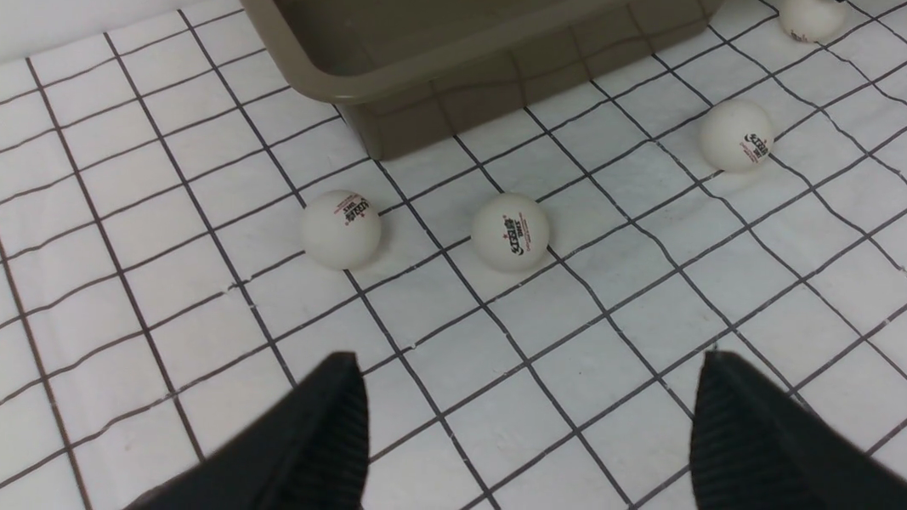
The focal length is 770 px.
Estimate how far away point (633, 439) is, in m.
0.347
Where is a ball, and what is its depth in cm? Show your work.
Position in the image: (342, 223)
Endpoints: (301, 230), (381, 230)
Apparent size = 381 − 301 = 80 px
Physical size ≈ 3.9 cm
Distance = focal length × physical size ÷ apparent size = 770 × 3.9 ÷ 80 = 37.5 cm
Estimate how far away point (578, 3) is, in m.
0.390
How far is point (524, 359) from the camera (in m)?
0.369
